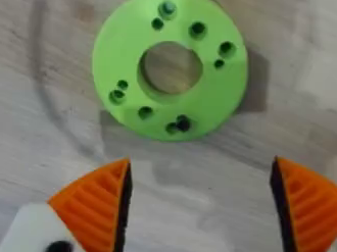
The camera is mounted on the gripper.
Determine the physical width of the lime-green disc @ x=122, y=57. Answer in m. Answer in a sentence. The lime-green disc @ x=122, y=57 is approximately 0.087 m in width.
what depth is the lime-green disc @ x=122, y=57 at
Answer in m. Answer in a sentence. The lime-green disc @ x=122, y=57 has a depth from the camera of 0.205 m.
